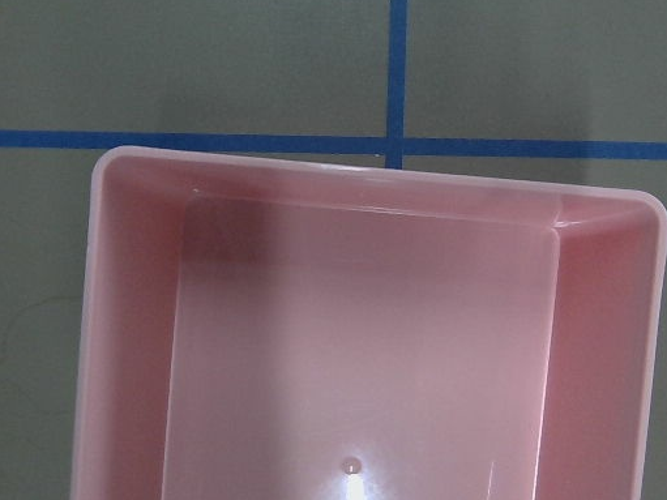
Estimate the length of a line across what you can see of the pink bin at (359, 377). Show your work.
Actual span ~ 24.5 cm
Edges: (81, 365), (647, 409)
Span in the image = sqrt((647 - 81)**2 + (409 - 365)**2) = 568 px
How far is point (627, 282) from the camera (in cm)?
28.1
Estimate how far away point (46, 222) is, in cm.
35.9
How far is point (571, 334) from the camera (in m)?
0.336
